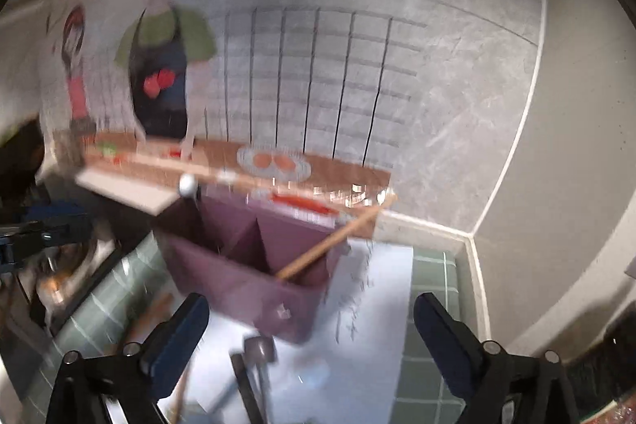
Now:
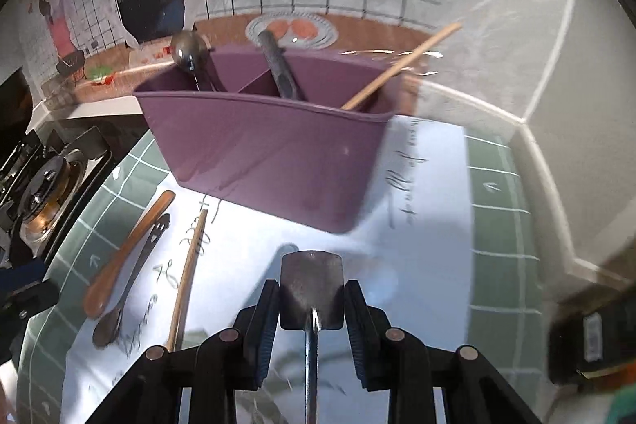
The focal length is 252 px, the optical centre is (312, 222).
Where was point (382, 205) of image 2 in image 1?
[332, 323]
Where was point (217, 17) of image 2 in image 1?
[214, 139]
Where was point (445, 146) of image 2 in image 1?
[393, 270]
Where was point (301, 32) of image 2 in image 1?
[282, 166]
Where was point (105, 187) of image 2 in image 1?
[117, 280]
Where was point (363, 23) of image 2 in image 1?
[332, 162]
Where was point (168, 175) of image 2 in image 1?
[169, 278]
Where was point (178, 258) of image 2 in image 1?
hidden
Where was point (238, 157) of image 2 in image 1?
[226, 292]
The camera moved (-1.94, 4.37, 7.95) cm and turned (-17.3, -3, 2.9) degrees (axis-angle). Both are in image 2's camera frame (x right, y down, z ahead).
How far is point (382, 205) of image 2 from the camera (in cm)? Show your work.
Match in image 1: (332, 323)
Lens distortion: too large to triangulate
Estimated depth: about 21.2 cm
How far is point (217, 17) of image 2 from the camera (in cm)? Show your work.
Match in image 1: (214, 139)
Lens distortion: too large to triangulate
Estimated depth: about 23.2 cm
